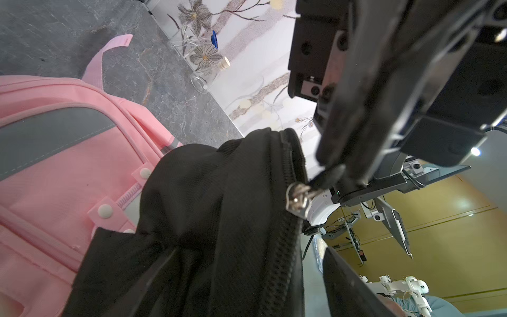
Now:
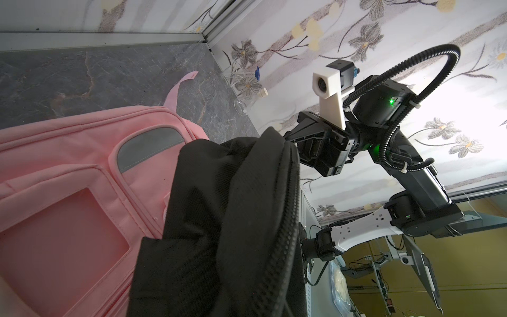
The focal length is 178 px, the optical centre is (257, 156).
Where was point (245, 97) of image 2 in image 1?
[203, 71]
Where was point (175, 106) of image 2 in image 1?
[101, 80]
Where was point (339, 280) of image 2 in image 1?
[322, 248]
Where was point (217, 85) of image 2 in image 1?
[165, 56]
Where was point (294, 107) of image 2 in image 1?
[262, 79]
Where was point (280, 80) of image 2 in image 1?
[242, 48]
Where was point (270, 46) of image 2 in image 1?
[225, 6]
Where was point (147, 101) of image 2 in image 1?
[50, 75]
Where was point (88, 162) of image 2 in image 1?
out of view
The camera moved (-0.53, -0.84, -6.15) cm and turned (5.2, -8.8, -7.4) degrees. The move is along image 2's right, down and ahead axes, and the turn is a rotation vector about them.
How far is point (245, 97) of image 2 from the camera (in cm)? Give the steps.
Same point in image 1: (203, 71)
Lens distortion: small, but non-square pixels can throw off triangulation
Depth by eye ~ 73.5 cm
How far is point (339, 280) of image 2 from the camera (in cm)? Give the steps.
Same point in image 1: (322, 248)
Lens distortion: small, but non-square pixels can throw off triangulation
Depth by eye ~ 86.0 cm
